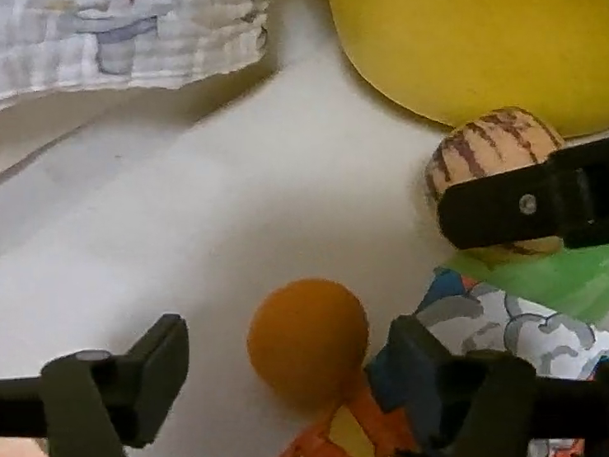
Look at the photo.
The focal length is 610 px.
distance from the yellow scalloped bowl @ (457,26) to the small orange fruit @ (306,343) is roughly 12.4cm
In this photo, of the small orange fruit @ (306,343) and the striped pale fruit @ (508,138), the one closer to the camera is the small orange fruit.
The small orange fruit @ (306,343) measures 3.3cm across.
The distance between the lens and the yellow scalloped bowl @ (457,26) is 20.9cm.
